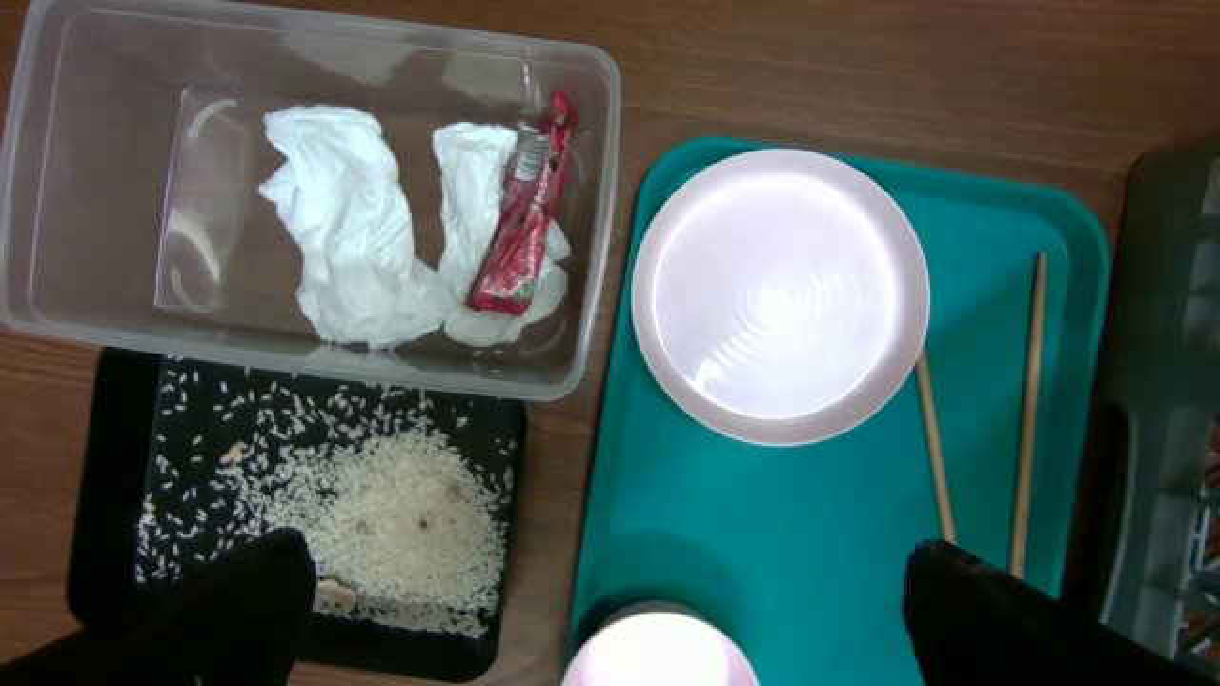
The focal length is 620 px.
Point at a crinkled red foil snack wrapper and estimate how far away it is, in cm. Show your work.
Pixel: (519, 227)
Endpoints: (496, 311), (562, 94)
Size in the image = sqrt((562 - 496)**2 + (311 - 94)**2) = 227 px
Actual size ~ 13.5 cm
Distance = focal length * actual size / size in the image = 620 * 13.5 / 227 = 36.9 cm
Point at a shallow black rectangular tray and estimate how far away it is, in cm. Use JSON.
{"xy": [115, 498], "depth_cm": 39.2}
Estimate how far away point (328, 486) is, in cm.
40.3
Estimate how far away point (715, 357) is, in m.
0.401
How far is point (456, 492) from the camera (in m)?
0.404
